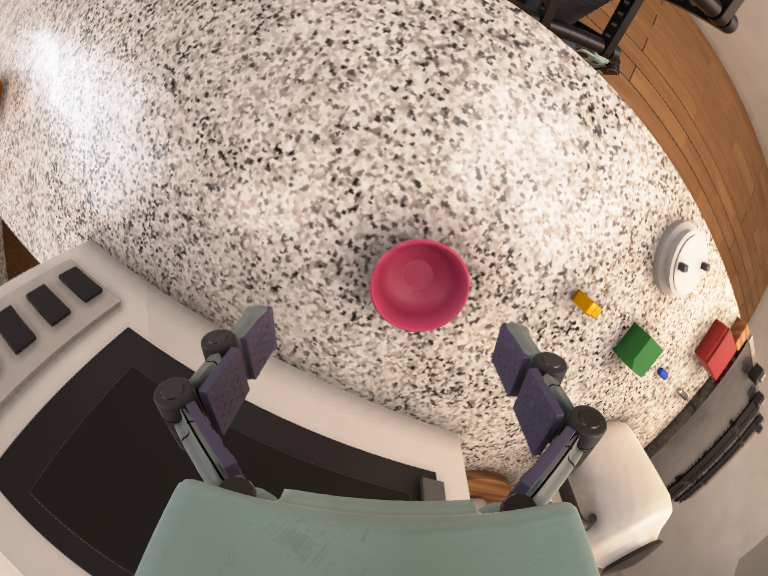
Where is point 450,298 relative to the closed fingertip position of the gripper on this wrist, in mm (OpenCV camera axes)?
(61, -12, 136)

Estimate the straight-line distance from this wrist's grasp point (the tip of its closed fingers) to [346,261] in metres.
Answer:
0.16

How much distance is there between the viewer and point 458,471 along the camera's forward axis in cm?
32.0

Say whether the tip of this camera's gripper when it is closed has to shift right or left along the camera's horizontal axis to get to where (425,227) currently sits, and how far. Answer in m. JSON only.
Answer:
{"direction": "right", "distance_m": 0.037}

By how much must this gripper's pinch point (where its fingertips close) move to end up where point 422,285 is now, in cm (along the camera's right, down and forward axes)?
(3.6, -2.4, 14.9)

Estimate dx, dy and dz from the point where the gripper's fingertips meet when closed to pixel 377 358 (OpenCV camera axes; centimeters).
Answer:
(-0.8, 5.7, 19.5)

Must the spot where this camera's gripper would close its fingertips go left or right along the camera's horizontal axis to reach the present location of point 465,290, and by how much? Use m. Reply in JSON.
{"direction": "right", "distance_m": 0.069}

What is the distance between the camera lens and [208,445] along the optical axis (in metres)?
0.06

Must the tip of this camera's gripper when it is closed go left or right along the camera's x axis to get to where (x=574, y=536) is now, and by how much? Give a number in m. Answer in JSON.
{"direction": "right", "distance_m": 0.032}

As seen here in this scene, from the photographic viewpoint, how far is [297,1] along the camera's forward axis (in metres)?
0.18

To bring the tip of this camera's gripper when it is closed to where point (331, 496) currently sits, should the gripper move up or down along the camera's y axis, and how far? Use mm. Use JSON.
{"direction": "down", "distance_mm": 18}

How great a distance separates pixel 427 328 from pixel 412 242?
0.08 m

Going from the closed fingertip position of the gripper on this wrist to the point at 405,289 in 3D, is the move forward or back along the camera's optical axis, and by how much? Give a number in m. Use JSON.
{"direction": "forward", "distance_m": 0.149}

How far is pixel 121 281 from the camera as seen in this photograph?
10.72 inches

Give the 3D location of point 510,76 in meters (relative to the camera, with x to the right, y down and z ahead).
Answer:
(0.114, -0.191, 0.209)

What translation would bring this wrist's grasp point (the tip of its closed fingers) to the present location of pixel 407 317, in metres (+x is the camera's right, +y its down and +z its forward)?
(0.021, 0.005, 0.140)

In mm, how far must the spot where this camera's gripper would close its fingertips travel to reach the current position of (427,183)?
168

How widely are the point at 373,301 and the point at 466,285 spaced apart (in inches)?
3.18

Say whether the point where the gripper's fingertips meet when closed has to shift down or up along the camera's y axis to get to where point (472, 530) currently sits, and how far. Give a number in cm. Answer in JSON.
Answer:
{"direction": "down", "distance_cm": 1.8}

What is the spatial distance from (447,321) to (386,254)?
0.270ft
